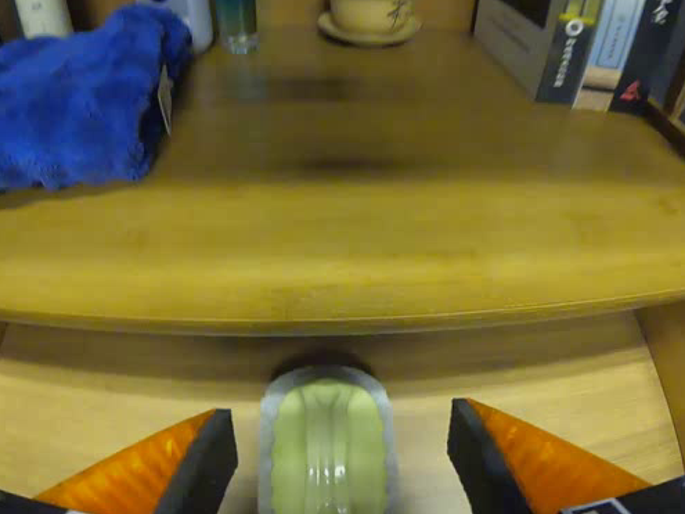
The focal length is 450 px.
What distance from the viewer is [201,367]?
280mm

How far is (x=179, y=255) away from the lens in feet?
0.605

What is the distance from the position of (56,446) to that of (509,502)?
279 millimetres

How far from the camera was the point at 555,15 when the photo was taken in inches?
9.32

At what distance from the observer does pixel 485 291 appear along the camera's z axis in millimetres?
174

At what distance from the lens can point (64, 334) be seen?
0.944 ft

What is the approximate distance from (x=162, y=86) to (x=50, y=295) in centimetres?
15.1

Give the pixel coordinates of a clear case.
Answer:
[328,460]

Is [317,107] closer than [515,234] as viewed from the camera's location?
No

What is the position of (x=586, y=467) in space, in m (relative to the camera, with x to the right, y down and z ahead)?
(0.062, 0.062, 0.091)

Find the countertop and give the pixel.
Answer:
[327,233]

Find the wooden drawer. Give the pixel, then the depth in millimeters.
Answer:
(64, 414), 246 millimeters

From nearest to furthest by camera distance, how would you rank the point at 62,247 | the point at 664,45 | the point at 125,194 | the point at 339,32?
the point at 62,247
the point at 125,194
the point at 664,45
the point at 339,32

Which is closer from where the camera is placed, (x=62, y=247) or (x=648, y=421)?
(x=62, y=247)

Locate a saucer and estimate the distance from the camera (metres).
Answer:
(370, 39), 0.329 metres

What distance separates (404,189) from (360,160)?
3.3 centimetres

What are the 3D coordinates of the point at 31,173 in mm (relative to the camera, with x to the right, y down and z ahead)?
(-156, -46, 184)

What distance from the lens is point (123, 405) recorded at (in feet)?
0.843

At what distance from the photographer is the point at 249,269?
18.0 cm

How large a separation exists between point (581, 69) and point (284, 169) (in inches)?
8.85

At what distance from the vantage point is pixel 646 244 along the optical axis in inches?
7.56

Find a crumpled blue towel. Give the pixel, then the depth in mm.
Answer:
[50, 112], 173 mm
